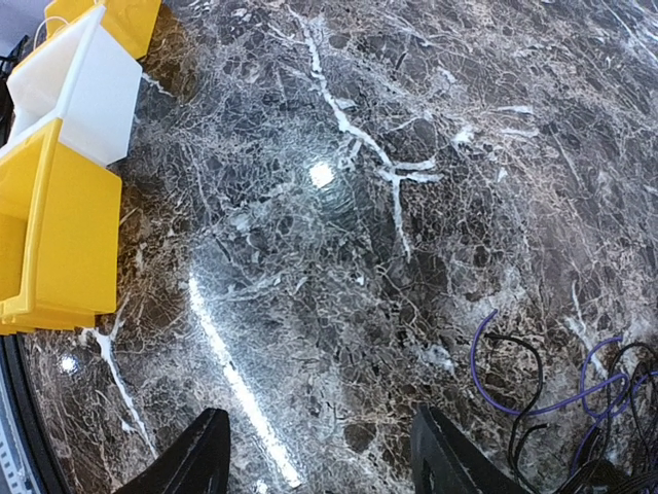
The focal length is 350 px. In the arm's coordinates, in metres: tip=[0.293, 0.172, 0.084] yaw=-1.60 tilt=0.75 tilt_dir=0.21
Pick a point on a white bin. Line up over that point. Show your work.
White bin: at (80, 77)
Going straight down, the gripper lands at: (354, 393)
Offset right in the picture ≈ -0.172 m
Offset up in the picture ≈ 0.191 m
Picture right, in the arm's axes = (cos(yaw), sin(yaw)) = (cos(-1.60), sin(-1.60)) = (-0.029, -1.000)
Picture up, in the arm's axes = (-sin(yaw), cos(yaw)) = (1.000, -0.029)
Move = offset right × picture right + offset up × picture up = -0.172 × (-0.029, -1.000) + 0.191 × (1.000, -0.029) = (0.196, 0.166) m
Goal = tip + move = (0.293, 0.172) + (0.196, 0.166) = (0.489, 0.338) m
Distance to move = √(0.196² + 0.166²) = 0.257 m
Lined up before the move (within 0.02 m)? 0.257 ≥ 0.02, so no
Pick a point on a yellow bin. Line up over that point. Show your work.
Yellow bin: at (60, 200)
Going straight down, the gripper lands at: (354, 393)
Offset right in the picture ≈ -0.162 m
Offset up in the picture ≈ 0.099 m
Picture right, in the arm's axes = (cos(yaw), sin(yaw)) = (cos(-1.60), sin(-1.60)) = (-0.029, -1.000)
Picture up, in the arm's axes = (-sin(yaw), cos(yaw)) = (1.000, -0.029)
Move = offset right × picture right + offset up × picture up = -0.162 × (-0.029, -1.000) + 0.099 × (1.000, -0.029) = (0.104, 0.159) m
Goal = tip + move = (0.293, 0.172) + (0.104, 0.159) = (0.397, 0.331) m
Distance to move = √(0.104² + 0.159²) = 0.190 m
Lined up before the move (within 0.02 m)? 0.190 ≥ 0.02, so no
